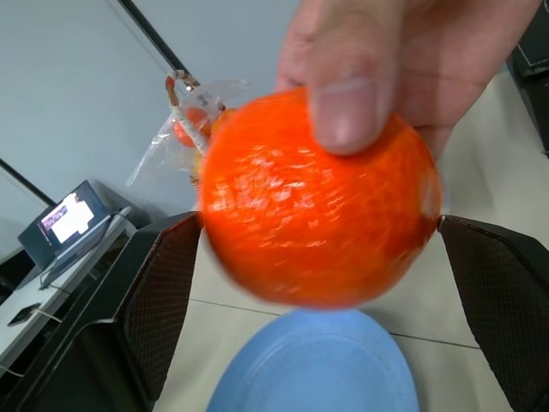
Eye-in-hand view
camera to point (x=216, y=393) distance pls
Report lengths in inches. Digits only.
12.2
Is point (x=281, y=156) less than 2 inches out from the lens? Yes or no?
no
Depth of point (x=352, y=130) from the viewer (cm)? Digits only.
7.8
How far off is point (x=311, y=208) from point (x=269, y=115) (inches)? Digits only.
1.2
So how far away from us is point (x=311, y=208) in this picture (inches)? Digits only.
3.2
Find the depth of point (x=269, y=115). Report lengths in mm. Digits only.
93
